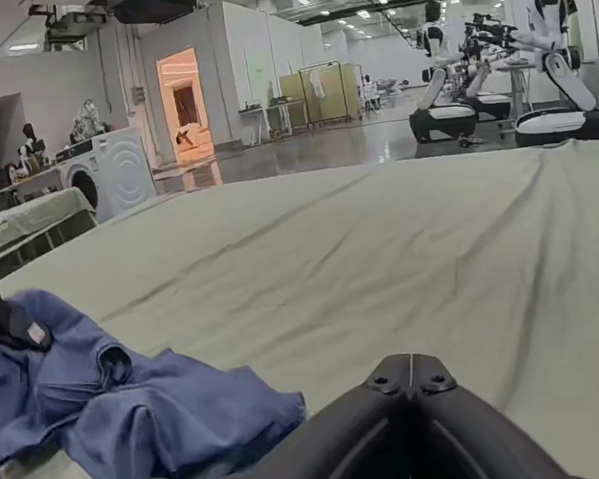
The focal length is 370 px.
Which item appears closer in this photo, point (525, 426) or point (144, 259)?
point (525, 426)

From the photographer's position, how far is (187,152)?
8.056 meters

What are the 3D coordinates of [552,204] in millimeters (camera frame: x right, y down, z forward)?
(413, -54, 513)

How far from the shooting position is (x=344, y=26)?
721.5cm

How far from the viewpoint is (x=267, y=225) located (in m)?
0.779

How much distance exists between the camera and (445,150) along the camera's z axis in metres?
3.303

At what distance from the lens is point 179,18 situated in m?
6.867

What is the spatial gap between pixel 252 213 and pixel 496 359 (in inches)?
27.83

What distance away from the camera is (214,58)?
22.701 ft

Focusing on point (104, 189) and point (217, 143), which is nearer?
point (104, 189)

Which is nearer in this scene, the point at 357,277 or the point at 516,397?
the point at 516,397

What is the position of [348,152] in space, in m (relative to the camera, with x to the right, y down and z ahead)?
(0.601, -1.101, 4.606)

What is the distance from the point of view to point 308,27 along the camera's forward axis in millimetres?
7485

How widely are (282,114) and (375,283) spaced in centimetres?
776.6

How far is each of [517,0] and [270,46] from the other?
5355 millimetres

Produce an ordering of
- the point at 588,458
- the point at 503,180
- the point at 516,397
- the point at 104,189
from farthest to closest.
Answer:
the point at 104,189 → the point at 503,180 → the point at 516,397 → the point at 588,458

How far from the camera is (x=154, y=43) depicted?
730.9cm

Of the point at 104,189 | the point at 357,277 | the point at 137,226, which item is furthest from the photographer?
the point at 104,189

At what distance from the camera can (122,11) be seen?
585.4 cm

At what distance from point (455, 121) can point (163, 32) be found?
6.796 metres

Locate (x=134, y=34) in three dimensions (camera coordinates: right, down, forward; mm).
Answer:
(-3984, -4279, 7174)

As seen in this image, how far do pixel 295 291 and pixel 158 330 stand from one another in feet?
0.631

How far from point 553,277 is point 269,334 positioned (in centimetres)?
32.0
